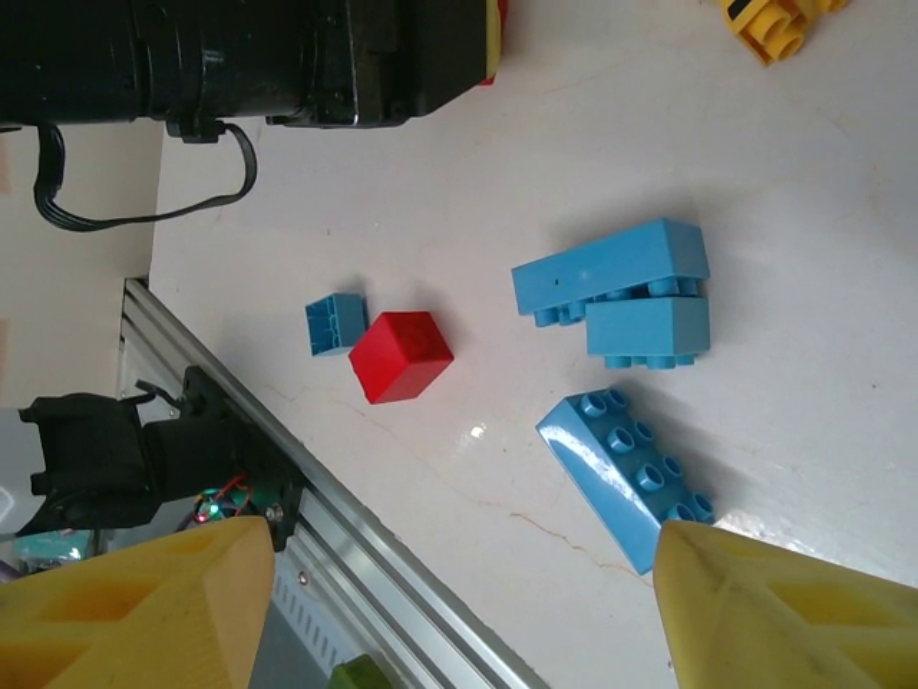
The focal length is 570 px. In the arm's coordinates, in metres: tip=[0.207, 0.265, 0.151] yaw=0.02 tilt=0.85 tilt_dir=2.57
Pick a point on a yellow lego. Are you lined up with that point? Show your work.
Yellow lego: at (772, 27)
Spot straight below the gripper: (738, 431)
Offset right in the image ≈ 0.015 m
Offset up in the image ≈ 0.126 m
Image right, in the arm's axes = (cos(yaw), sin(yaw)) = (cos(0.02), sin(0.02)) = (1.000, 0.020)
Image up, in the arm's axes = (-sin(yaw), cos(yaw)) = (-0.020, 1.000)
Move = offset right × image right + offset up × image up = 0.015 × (1.000, 0.020) + 0.126 × (-0.020, 1.000) = (0.012, 0.126) m
Goal = tip + move = (0.207, 0.265) + (0.012, 0.126) = (0.219, 0.391) m
Distance to move = √(0.012² + 0.126²) = 0.127 m
Lined up (within 0.02 m)? 0.127 ≥ 0.02, so no
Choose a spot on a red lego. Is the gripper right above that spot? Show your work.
Red lego: at (403, 352)
Spot straight below the gripper: (738, 431)
Offset right in the image ≈ -0.142 m
Offset up in the image ≈ 0.024 m
Image right, in the arm's axes = (cos(yaw), sin(yaw)) = (cos(0.02), sin(0.02)) = (1.000, 0.020)
Image up, in the arm's axes = (-sin(yaw), cos(yaw)) = (-0.020, 1.000)
Move = offset right × image right + offset up × image up = -0.142 × (1.000, 0.020) + 0.024 × (-0.020, 1.000) = (-0.142, 0.021) m
Goal = tip + move = (0.207, 0.265) + (-0.142, 0.021) = (0.065, 0.286) m
Distance to move = √((-0.142)² + 0.021²) = 0.144 m
Lined up (within 0.02 m)? 0.144 ≥ 0.02, so no
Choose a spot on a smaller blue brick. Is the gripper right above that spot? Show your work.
Smaller blue brick: at (336, 319)
Spot straight below the gripper: (738, 431)
Offset right in the image ≈ -0.208 m
Offset up in the image ≈ 0.039 m
Image right, in the arm's axes = (cos(yaw), sin(yaw)) = (cos(0.02), sin(0.02)) = (1.000, 0.020)
Image up, in the arm's axes = (-sin(yaw), cos(yaw)) = (-0.020, 1.000)
Move = offset right × image right + offset up × image up = -0.208 × (1.000, 0.020) + 0.039 × (-0.020, 1.000) = (-0.209, 0.035) m
Goal = tip + move = (0.207, 0.265) + (-0.209, 0.035) = (-0.002, 0.300) m
Distance to move = √((-0.209)² + 0.035²) = 0.212 m
Lined up (within 0.02 m)? 0.212 ≥ 0.02, so no
